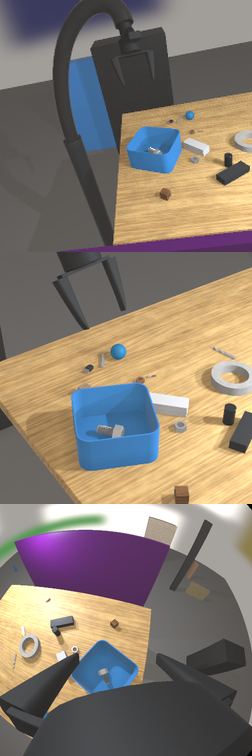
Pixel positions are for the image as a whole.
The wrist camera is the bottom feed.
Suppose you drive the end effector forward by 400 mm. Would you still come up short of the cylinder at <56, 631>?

no

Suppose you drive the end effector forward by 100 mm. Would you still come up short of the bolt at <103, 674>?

yes

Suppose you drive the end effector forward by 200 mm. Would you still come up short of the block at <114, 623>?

yes

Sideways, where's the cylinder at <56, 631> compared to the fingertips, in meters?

Probably 0.233 m left.

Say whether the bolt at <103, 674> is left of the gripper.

yes

